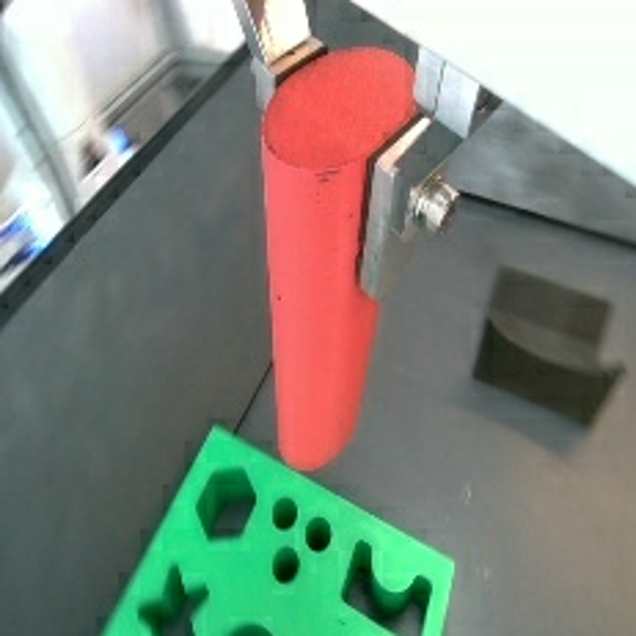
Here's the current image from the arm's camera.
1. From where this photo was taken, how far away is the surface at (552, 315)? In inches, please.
I'd estimate 19 inches.
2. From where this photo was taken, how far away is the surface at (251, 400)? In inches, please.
I'd estimate 19 inches.
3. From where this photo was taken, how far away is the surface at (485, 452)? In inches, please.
I'd estimate 17 inches.
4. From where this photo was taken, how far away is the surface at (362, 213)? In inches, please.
I'd estimate 5 inches.
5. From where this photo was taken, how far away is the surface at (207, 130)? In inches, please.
I'd estimate 19 inches.
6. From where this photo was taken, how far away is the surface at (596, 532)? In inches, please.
I'd estimate 15 inches.
